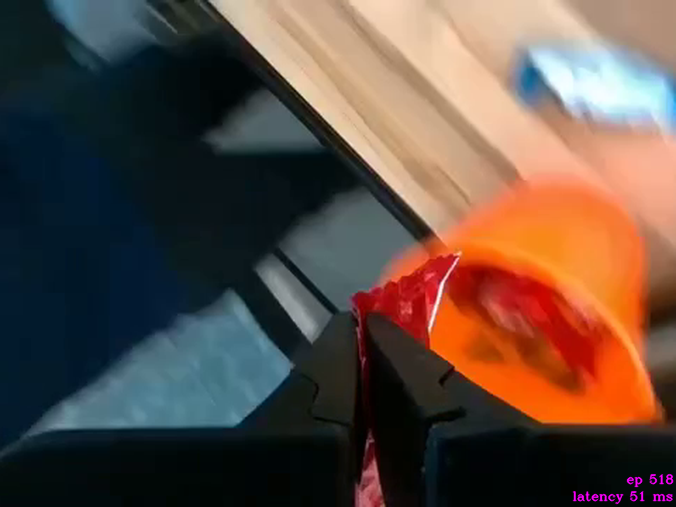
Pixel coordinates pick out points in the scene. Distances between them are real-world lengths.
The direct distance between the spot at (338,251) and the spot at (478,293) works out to 165.6 centimeters.
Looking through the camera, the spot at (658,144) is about 26.2 centimeters away.
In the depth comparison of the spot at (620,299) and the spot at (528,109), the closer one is the spot at (620,299).
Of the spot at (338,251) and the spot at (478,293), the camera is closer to the spot at (478,293).
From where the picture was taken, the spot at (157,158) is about 55.7 centimeters away.
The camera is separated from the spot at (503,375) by 29.5 centimeters.
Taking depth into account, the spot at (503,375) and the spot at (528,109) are 17.0 centimeters apart.
